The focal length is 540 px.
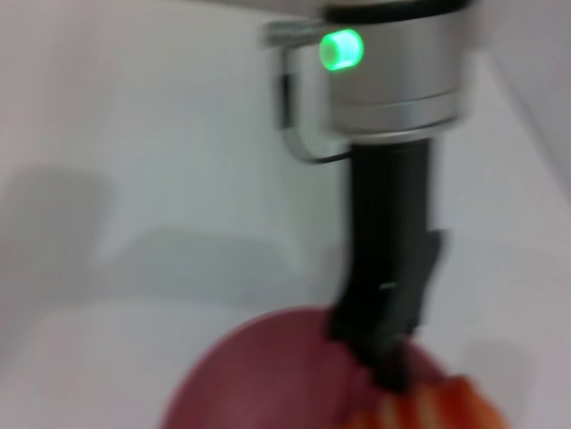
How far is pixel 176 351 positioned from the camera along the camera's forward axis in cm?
36.3

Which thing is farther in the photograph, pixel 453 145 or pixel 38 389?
pixel 453 145

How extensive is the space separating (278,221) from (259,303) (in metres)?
0.083

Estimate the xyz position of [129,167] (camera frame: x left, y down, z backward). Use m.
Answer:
(0.130, -0.039, -0.458)

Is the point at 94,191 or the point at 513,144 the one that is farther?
the point at 513,144

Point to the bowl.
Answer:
(259,381)

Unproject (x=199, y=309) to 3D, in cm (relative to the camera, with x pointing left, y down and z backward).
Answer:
(6.1, 6.7, -38.8)

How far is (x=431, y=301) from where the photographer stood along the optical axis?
1.465 ft

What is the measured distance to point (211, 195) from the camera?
46.1cm

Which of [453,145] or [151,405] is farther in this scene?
[453,145]

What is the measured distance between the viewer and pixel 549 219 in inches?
21.84

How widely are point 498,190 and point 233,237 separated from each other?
0.967 feet

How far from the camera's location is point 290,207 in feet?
1.558

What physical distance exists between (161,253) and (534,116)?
1.556 feet

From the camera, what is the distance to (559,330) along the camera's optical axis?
1.508 ft

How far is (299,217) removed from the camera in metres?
0.471

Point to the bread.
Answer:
(420, 412)

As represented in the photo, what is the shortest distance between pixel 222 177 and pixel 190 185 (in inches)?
1.19

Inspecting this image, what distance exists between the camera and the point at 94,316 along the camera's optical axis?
0.365 meters
